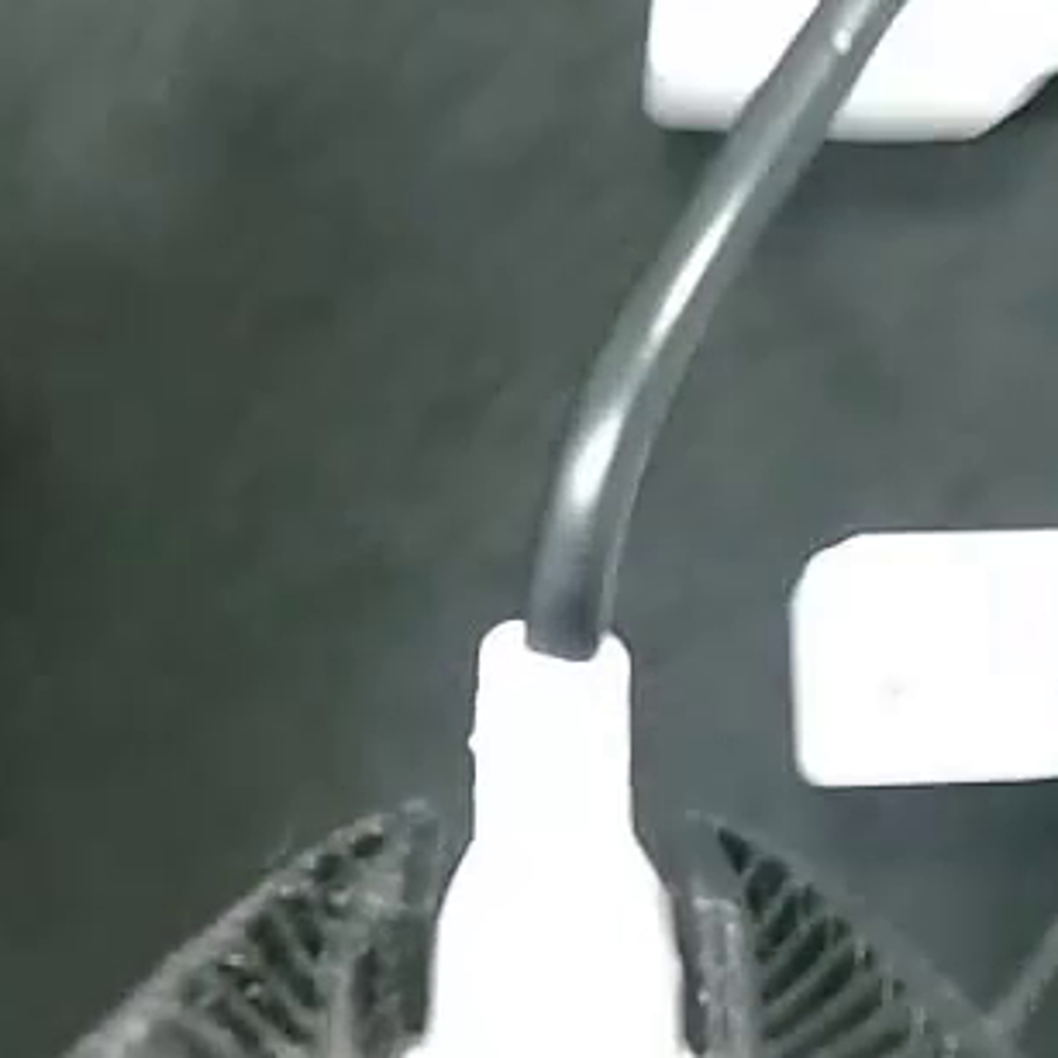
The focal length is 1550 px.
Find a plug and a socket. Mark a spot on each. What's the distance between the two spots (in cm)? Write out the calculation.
Plug: at (549, 970), depth: about 12.0 cm
Socket: at (1004, 659), depth: about 19.0 cm
Difference in the image plane: about 5.5 cm
Depth difference = 19.0 - 12.0 = 7.0 cm
Distance = sqrt(difference in the image plane^2 + depth difference^2) = sqrt(5.5^2 + 7.0^2) = 8.9 cm
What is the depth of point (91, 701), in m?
0.210
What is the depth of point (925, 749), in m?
0.189
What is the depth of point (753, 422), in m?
0.208
